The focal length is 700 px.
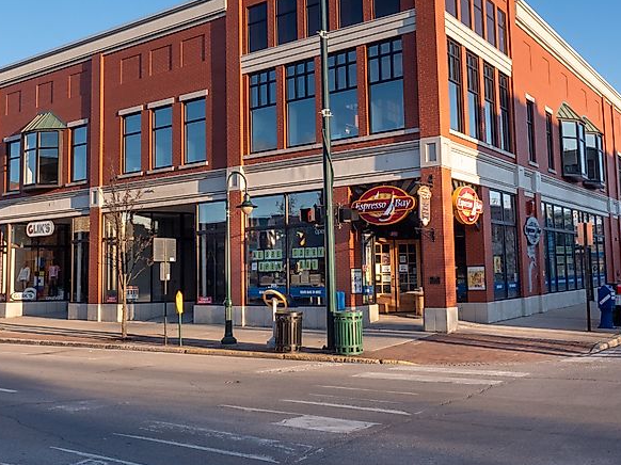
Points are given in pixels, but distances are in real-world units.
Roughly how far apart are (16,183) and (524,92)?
77.1 feet

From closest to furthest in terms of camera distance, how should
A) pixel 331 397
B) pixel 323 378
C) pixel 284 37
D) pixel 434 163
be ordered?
pixel 331 397 < pixel 323 378 < pixel 434 163 < pixel 284 37

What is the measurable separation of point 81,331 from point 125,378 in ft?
41.5

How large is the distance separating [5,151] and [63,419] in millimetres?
27836

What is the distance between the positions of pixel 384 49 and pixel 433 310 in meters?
8.35

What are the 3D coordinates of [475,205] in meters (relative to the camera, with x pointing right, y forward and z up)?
(5.17, 21.81, 0.86)

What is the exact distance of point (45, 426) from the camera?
29.7 feet

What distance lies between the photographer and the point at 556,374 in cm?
1273

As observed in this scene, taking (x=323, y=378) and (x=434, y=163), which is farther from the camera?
(x=434, y=163)

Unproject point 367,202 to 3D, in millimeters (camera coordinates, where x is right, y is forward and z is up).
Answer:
(1762, 21530, 940)

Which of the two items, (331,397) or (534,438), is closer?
(534,438)

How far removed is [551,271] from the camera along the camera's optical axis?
28.4 metres

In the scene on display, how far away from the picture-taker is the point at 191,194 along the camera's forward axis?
26.8 m

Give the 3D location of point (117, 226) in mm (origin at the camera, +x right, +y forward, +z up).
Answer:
(-6402, 23570, 203)

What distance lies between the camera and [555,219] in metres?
29.6

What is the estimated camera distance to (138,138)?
28.9 meters

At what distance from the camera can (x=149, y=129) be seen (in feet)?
92.9

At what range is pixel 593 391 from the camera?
10672 mm

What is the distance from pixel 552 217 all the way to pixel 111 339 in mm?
18348

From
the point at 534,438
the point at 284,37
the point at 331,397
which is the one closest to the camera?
the point at 534,438

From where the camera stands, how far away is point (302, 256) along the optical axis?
2352cm

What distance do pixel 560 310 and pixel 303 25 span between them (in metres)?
14.7

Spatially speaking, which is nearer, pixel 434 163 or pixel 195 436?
pixel 195 436
